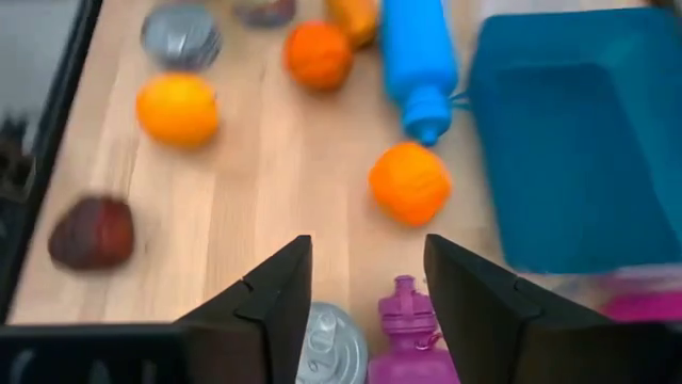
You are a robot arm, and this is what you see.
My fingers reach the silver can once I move 1.8 cm left, 16.5 cm down and 12.8 cm forward.
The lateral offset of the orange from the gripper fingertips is 4.8 cm right.
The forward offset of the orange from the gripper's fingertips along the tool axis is 17.6 cm.
